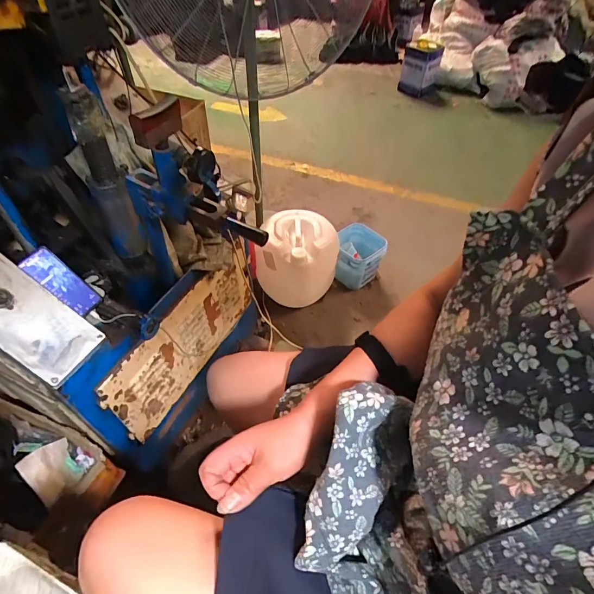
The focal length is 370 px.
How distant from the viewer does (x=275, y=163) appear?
8.446 ft

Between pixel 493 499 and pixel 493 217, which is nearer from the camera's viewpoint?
pixel 493 499

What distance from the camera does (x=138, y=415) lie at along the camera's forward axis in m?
0.909

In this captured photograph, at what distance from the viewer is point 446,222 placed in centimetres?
213.8

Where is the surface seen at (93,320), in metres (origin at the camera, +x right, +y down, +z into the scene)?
(-0.443, 0.051, 0.801)

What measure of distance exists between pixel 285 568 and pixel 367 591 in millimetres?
72

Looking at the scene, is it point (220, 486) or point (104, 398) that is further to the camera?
point (104, 398)

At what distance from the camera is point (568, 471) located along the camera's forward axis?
180 mm

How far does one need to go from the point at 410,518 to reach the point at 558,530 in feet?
0.585

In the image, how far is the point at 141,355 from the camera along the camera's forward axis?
842 millimetres

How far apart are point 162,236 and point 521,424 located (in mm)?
793

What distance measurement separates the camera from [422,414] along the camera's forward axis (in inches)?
11.47

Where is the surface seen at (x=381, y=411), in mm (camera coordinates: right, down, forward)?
(76, 104, 333)

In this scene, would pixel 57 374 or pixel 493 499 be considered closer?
pixel 493 499

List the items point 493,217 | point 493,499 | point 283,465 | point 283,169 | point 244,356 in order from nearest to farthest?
point 493,499 < point 493,217 < point 283,465 < point 244,356 < point 283,169

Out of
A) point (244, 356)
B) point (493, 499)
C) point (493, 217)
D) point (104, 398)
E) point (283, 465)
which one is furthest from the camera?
point (104, 398)

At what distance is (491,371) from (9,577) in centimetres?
50.7

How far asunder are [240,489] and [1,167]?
89.1cm

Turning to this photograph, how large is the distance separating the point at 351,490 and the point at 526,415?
0.510ft

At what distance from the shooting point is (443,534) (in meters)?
0.225

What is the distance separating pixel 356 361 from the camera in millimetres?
414

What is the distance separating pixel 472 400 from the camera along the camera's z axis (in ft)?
0.812

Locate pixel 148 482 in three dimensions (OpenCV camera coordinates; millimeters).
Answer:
(-441, 552, 1092)
